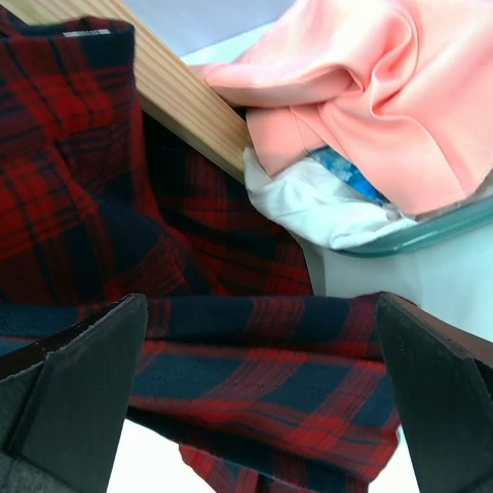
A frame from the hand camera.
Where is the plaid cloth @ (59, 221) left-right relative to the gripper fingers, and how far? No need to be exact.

Estimate: 3 in left.

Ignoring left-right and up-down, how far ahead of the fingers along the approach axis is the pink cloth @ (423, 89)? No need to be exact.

Roughly 7 in ahead of the tips.

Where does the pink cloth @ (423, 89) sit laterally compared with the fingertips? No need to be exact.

Best guess: 4 in right.

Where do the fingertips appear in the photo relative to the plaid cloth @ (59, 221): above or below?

The fingertips appear below the plaid cloth @ (59, 221) in the photo.

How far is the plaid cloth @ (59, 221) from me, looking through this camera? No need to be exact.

Maybe 6 in.

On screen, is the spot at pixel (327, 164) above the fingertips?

Yes.

